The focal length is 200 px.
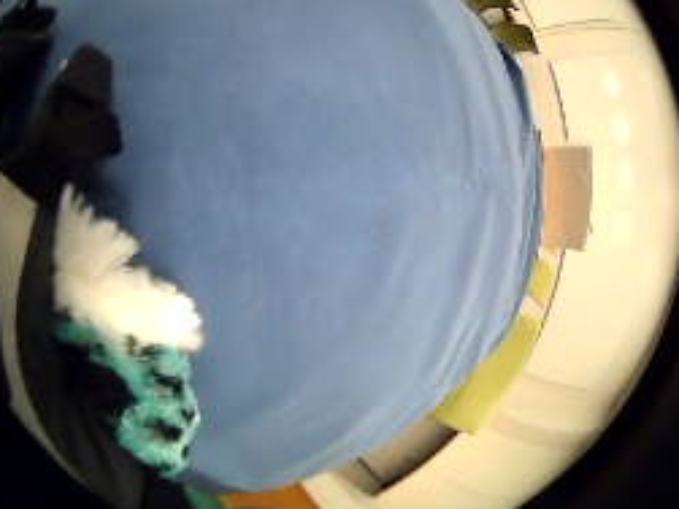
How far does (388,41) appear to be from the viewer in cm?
4.2

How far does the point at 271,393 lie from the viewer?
5.6 cm

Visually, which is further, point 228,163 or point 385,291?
point 385,291

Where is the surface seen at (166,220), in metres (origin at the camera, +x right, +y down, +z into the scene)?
(-0.036, -0.006, 0.033)

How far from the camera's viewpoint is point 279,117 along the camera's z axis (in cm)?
3.8

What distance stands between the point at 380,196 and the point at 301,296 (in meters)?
0.03

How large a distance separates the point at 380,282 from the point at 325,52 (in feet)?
0.21

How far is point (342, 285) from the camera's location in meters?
0.05

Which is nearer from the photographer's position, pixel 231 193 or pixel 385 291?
pixel 231 193

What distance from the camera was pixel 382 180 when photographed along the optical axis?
51mm

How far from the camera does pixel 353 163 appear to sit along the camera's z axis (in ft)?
0.15

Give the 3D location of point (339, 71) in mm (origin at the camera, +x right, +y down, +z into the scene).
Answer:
(2, -46, 40)

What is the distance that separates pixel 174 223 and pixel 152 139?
1.9 centimetres

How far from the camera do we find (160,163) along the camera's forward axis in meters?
0.03

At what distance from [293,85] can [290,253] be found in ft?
0.13

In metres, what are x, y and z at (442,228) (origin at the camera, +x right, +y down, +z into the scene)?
(0.035, -0.008, 0.065)

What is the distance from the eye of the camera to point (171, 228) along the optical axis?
34 mm

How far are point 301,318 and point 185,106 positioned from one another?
0.06 meters

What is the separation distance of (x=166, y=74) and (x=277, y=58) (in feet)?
0.09

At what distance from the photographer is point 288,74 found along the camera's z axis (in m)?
0.04

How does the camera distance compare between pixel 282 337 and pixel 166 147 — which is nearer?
pixel 166 147
